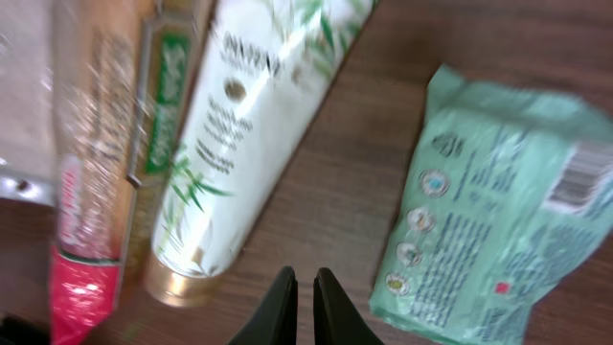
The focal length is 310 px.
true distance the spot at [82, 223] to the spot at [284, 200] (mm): 104
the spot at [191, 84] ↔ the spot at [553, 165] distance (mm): 152
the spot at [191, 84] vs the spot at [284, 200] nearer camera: spot at [191, 84]
